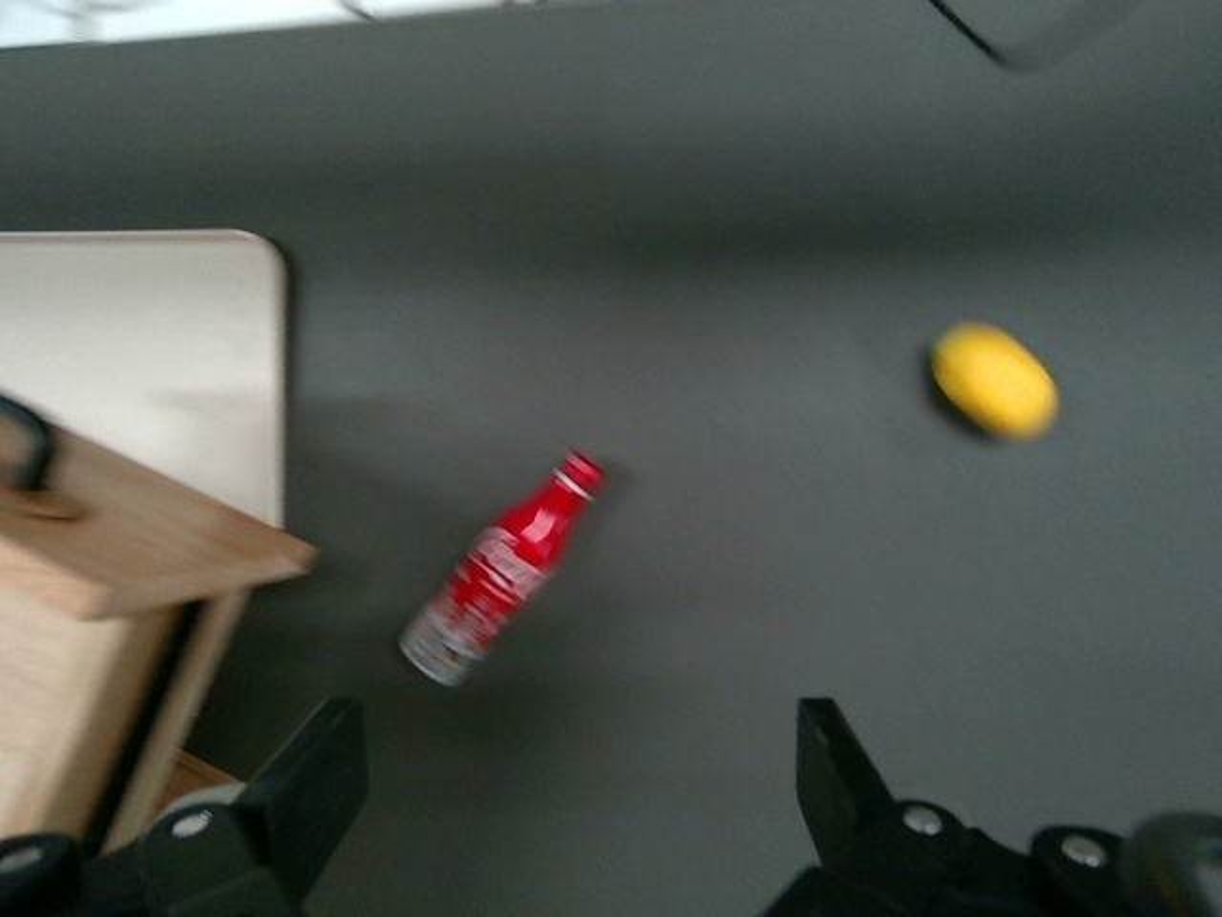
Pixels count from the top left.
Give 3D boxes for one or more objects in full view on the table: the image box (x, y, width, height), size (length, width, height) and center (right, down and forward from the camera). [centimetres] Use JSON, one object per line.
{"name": "yellow lemon", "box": [932, 323, 126, 116], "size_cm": [9.2, 5.6, 3.8], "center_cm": [26.0, -5.1, 49.9]}
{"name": "red coca-cola bottle", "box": [399, 453, 204, 233], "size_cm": [19.9, 5.6, 3.1], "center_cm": [-7.6, 8.0, 54.0]}

